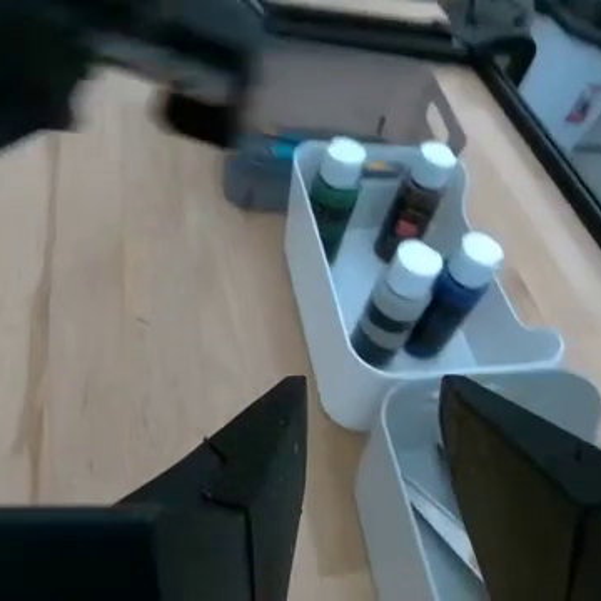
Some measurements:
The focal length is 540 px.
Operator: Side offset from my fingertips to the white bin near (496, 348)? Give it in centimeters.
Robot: Roughly 11.3 cm right for the white bin near (496, 348).
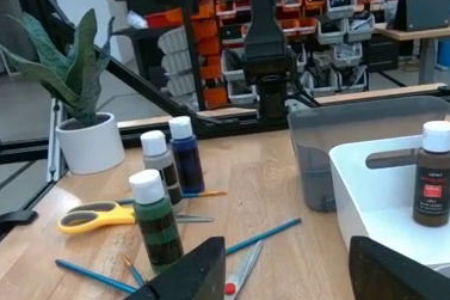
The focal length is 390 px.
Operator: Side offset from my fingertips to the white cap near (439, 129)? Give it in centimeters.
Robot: Roughly 16.3 cm right for the white cap near (439, 129).
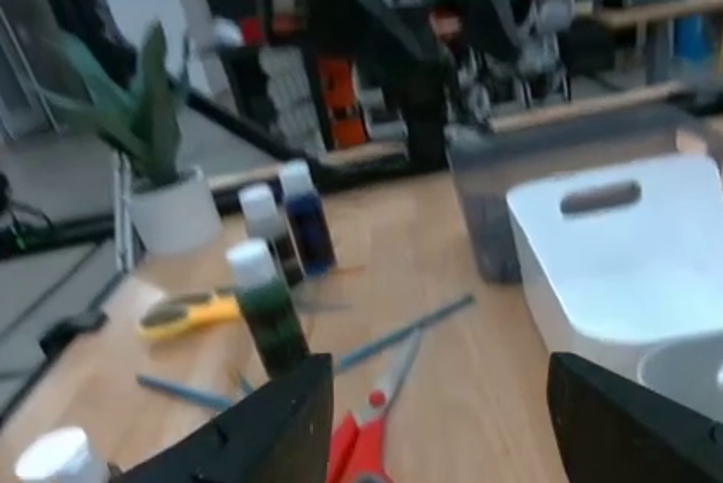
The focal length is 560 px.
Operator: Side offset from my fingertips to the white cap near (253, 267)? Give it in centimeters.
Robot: Roughly 8.9 cm left for the white cap near (253, 267).
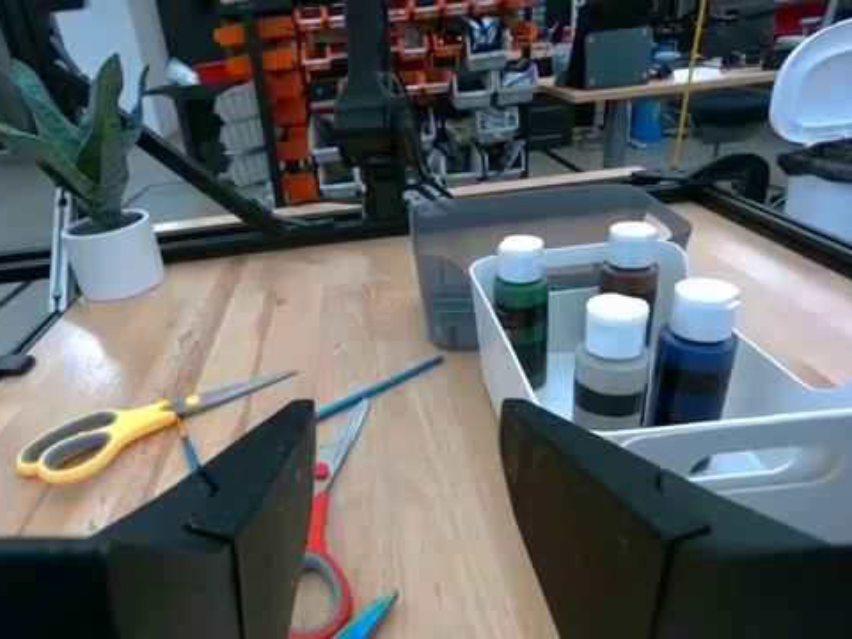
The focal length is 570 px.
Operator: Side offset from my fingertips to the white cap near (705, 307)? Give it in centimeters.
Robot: Roughly 15.7 cm right for the white cap near (705, 307).
